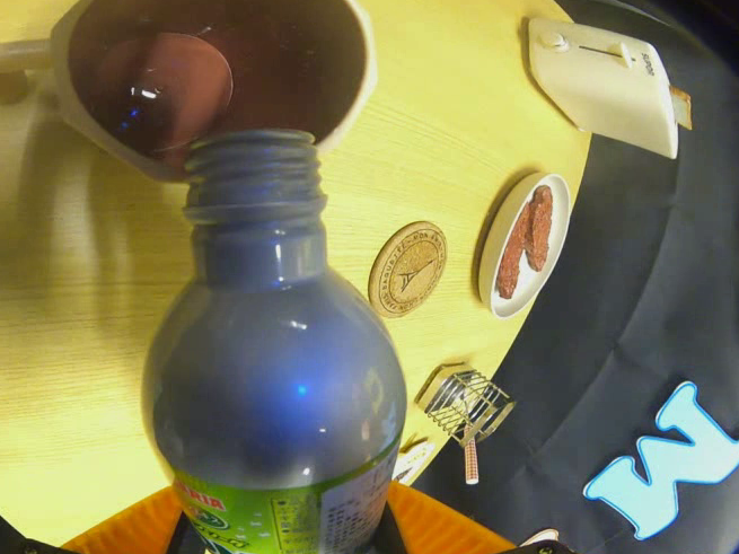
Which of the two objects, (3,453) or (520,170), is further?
(520,170)

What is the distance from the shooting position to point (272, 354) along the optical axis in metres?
0.06

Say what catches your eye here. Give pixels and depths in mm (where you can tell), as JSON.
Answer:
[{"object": "cup", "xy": [212, 50]}, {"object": "small white dish", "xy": [522, 245], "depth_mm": 441}, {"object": "small wire rack", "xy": [469, 406]}, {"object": "wooden table", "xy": [9, 287], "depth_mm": 140}, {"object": "clear plastic bottle", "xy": [274, 366]}, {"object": "round cork coaster", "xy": [407, 269], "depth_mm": 344}]

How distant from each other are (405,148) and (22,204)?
0.28m

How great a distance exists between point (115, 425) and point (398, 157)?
34.2 centimetres

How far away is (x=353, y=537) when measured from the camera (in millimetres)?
82

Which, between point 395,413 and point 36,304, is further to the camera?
point 36,304

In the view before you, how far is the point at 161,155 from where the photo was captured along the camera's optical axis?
161mm

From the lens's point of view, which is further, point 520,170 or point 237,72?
point 520,170

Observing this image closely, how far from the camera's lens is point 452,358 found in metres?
0.48

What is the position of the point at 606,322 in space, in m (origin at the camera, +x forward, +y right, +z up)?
(0.587, 0.452, -0.070)

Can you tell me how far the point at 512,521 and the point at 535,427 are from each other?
27.9cm

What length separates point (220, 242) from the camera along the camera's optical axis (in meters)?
0.07

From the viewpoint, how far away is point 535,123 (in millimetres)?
381

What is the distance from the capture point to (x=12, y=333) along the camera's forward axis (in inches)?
5.84

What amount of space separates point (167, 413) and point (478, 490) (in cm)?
87.7

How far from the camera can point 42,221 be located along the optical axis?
0.14m

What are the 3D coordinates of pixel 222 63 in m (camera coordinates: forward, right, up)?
(0.159, -0.069, 0.139)
